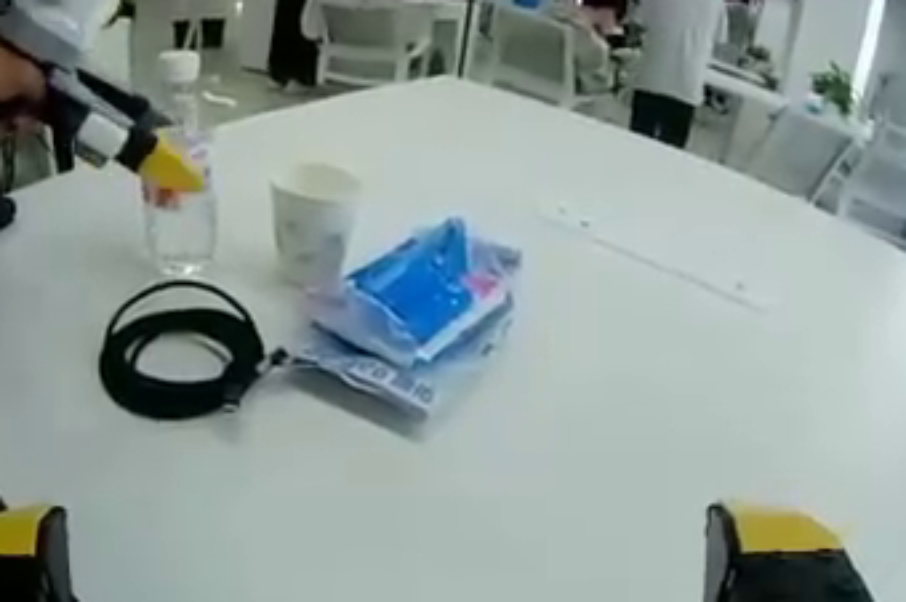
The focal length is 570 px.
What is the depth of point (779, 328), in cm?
47.6
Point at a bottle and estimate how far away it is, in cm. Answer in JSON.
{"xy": [177, 206], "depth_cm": 38.9}
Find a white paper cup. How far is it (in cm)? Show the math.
Position in the image: (313, 222)
Opposite edges: (273, 226), (353, 226)
Span in the image = 353 - 273 = 80 px
Real span ≈ 6.2 cm
Depth = focal length × real span / span in the image = 570 × 6.2 / 80 = 44.2 cm
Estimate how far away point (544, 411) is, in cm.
35.6
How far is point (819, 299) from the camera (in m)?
0.542
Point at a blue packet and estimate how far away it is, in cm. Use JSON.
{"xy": [425, 304], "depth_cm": 38.3}
